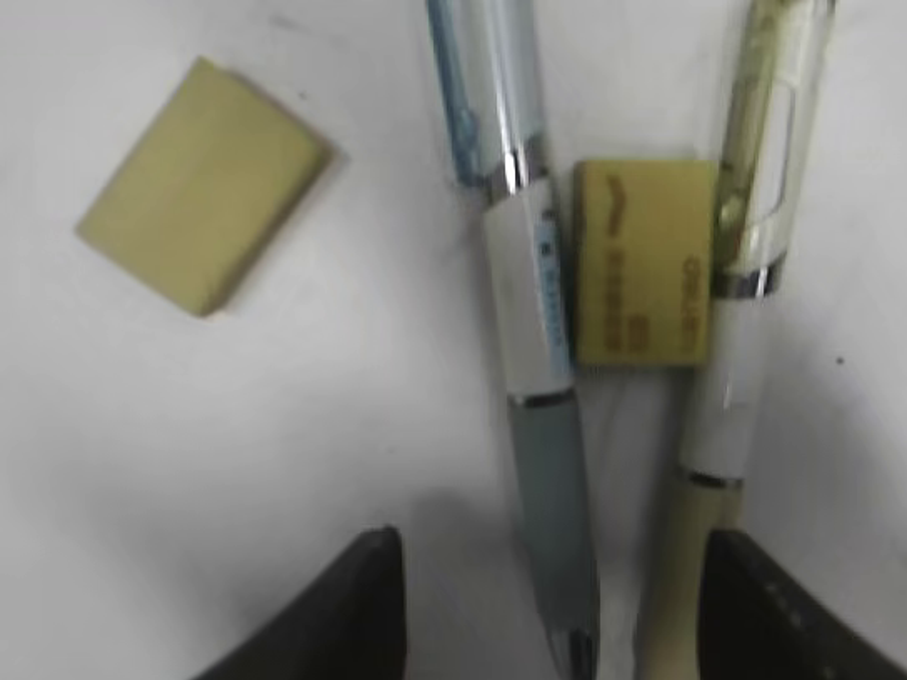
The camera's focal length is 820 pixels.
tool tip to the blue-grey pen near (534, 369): 3.9 centimeters
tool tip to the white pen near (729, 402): 4.9 centimeters
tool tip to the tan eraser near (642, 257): 5.8 centimeters
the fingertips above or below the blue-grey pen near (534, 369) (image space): below
